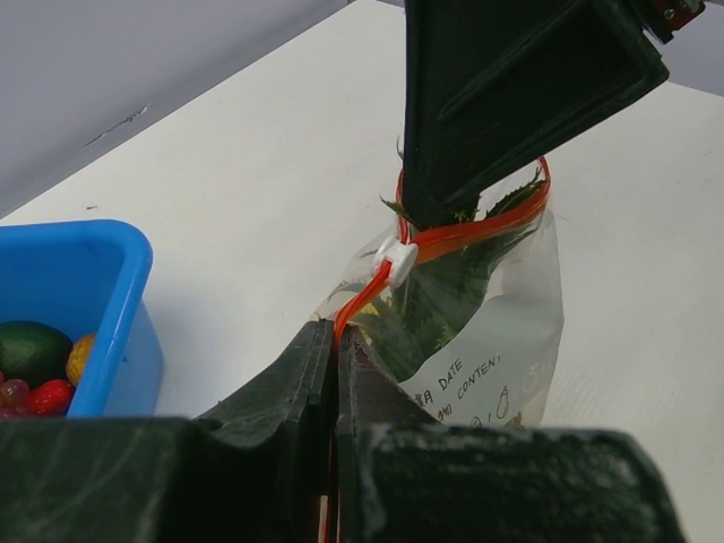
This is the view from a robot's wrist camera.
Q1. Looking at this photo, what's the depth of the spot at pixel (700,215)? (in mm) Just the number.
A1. 480

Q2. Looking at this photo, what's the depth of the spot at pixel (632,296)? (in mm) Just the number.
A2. 424

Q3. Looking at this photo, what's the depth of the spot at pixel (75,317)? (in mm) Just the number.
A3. 377

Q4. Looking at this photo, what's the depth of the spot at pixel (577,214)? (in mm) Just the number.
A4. 487

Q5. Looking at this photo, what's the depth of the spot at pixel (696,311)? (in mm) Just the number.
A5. 413

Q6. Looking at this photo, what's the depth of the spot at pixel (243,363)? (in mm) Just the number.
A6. 400

